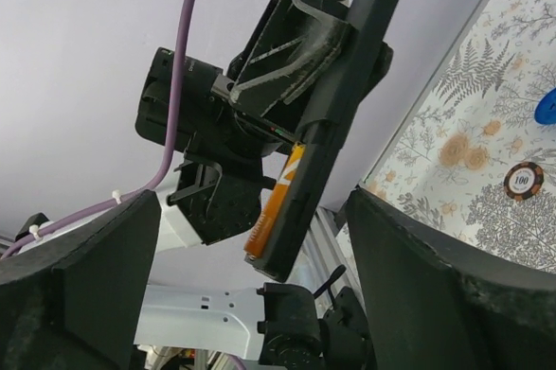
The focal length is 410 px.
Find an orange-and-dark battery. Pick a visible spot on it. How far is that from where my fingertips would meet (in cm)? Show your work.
Where the fingertips would meet: at (252, 198), depth ≈ 14.9 cm
Orange-and-dark battery: at (260, 232), depth ≈ 14.1 cm
Ahead = object depth - fingertip depth = 14.1 - 14.9 = -0.8 cm
Right of the fingertips ≈ 0.3 cm
Down from the fingertips ≈ 1.1 cm
Straight-line distance = sqrt(ahead^2 + right^2 + down^2) = sqrt((-0.8)^2 + 0.3^2 + 1.1^2) = 1.4 cm
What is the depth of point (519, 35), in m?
0.485
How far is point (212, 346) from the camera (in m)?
0.439
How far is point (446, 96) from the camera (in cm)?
56.4
